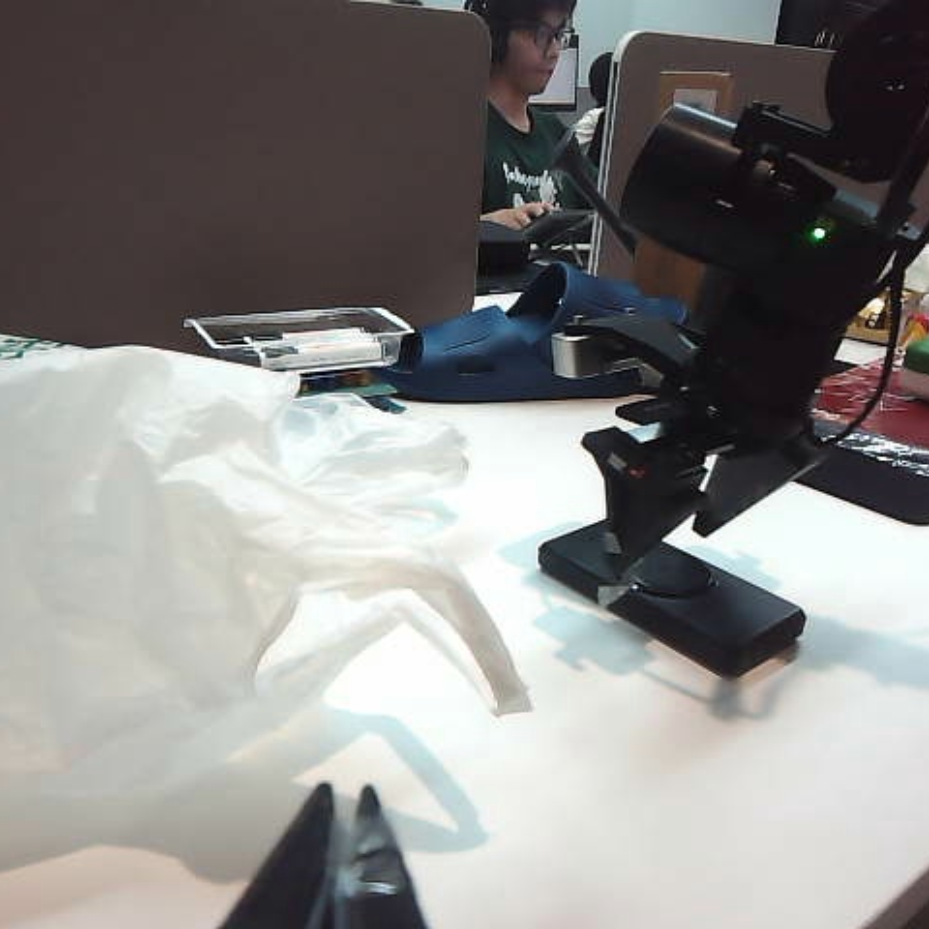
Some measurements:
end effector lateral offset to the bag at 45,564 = left by 12.6 cm
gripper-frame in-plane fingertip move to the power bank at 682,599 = right by 14.3 cm and down by 21.4 cm
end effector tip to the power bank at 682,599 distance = 41.0 cm
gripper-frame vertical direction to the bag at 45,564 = down
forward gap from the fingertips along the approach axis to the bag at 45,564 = 18.6 cm
